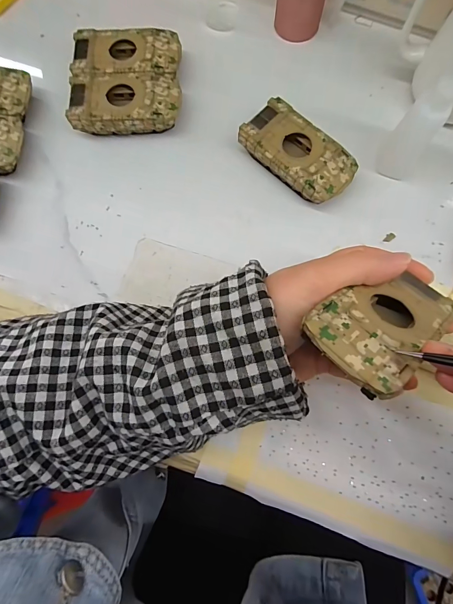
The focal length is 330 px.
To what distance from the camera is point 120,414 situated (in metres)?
0.172

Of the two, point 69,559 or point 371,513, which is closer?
point 69,559

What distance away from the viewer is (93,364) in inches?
6.82

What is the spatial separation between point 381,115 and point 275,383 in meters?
0.284

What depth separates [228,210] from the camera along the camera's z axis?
29.3cm

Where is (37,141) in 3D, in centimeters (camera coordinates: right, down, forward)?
(-17.5, -14.8, 30.8)

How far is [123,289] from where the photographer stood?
27.7 cm

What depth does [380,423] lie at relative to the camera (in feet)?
0.808

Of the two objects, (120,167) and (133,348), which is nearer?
(133,348)

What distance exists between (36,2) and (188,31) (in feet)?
0.542

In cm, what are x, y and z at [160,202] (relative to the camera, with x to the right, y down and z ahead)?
(-5.8, -8.8, 29.5)

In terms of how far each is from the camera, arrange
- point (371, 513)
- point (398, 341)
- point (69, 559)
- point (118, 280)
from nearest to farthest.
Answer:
point (398, 341)
point (69, 559)
point (371, 513)
point (118, 280)

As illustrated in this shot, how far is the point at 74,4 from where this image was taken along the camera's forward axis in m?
0.350

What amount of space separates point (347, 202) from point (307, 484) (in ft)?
0.740

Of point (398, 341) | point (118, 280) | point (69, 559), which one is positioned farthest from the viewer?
point (118, 280)

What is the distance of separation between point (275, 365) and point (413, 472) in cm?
16.5

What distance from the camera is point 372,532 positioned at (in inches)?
8.99

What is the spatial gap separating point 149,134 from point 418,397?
315 millimetres

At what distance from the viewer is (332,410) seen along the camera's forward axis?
0.249m

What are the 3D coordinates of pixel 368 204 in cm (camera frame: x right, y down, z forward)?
(12.3, -8.4, 28.9)

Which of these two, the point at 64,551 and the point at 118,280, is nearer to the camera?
the point at 64,551

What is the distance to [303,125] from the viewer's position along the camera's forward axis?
28.0 cm

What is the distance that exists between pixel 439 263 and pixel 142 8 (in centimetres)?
39.9
